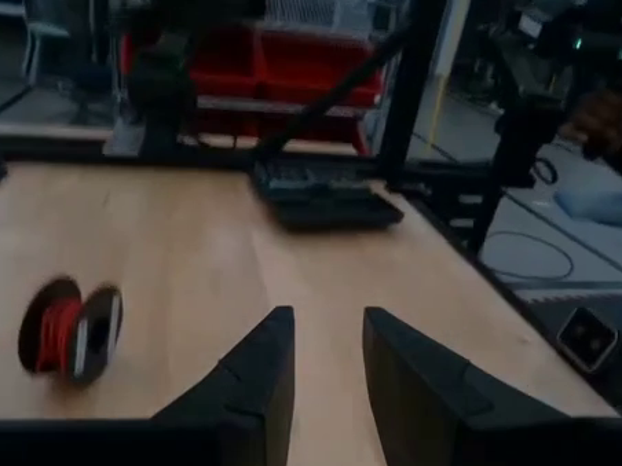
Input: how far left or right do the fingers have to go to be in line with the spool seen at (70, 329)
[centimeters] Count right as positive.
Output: -14.2
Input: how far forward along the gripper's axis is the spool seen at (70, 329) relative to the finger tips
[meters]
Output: 0.137
